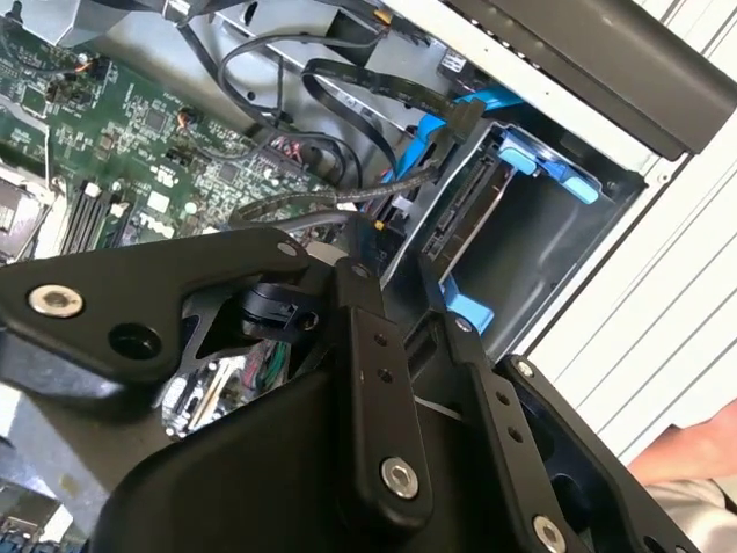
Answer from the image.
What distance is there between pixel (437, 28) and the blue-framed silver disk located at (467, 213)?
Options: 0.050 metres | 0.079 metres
0.079 metres
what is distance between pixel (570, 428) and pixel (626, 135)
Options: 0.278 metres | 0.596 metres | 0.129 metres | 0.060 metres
0.129 metres
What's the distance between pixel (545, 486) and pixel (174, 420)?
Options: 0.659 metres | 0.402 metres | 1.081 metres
0.402 metres
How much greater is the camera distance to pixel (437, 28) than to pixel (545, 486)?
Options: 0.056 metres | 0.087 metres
0.087 metres
